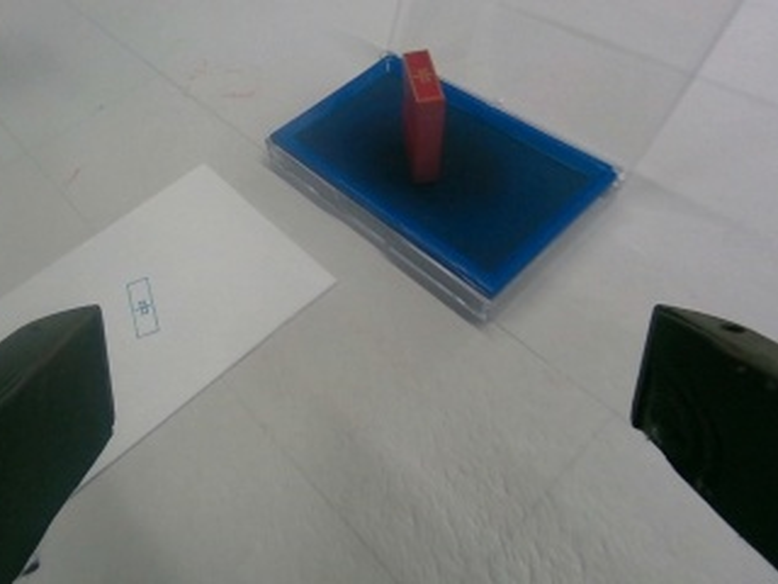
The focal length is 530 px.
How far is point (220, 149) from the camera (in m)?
0.279
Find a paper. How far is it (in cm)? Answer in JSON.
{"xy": [195, 278], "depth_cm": 23.5}
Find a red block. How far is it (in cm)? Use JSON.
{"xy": [424, 98], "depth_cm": 19.3}
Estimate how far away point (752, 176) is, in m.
0.227
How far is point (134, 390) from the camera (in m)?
0.210
